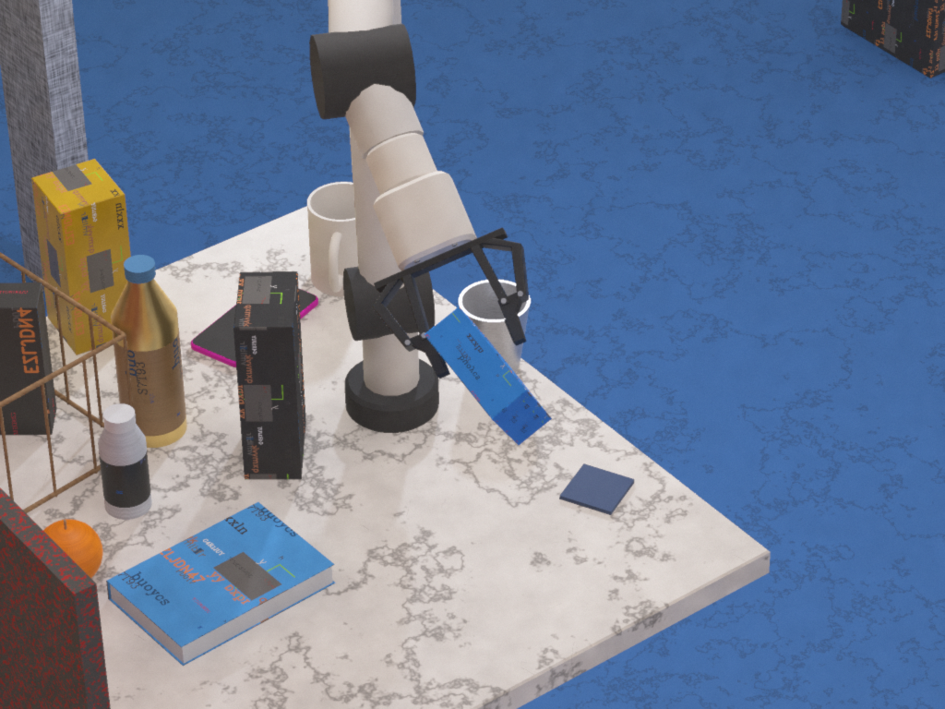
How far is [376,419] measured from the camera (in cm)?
307.3

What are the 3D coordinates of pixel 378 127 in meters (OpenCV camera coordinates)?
(-0.078, -0.189, 2.574)

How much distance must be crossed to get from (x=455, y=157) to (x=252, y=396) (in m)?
1.959

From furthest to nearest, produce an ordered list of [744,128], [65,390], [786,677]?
[744,128] → [786,677] → [65,390]

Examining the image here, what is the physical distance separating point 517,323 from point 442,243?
0.298 feet

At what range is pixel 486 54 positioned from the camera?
513.2cm

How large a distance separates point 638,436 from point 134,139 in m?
1.092

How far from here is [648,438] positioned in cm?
431.2

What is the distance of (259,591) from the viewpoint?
9.390 ft

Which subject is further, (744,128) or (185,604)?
(744,128)

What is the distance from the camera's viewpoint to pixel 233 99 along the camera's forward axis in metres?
5.029

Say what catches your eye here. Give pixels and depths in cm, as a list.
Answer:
- bottle [124,464]: 294.2 cm

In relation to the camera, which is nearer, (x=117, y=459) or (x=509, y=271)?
(x=117, y=459)

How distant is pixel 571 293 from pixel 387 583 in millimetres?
1728

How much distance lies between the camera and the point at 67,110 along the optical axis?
4345 mm

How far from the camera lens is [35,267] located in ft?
15.066

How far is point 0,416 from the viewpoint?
2.905 metres

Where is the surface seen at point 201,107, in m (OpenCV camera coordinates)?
(-0.440, -0.401, 5.010)
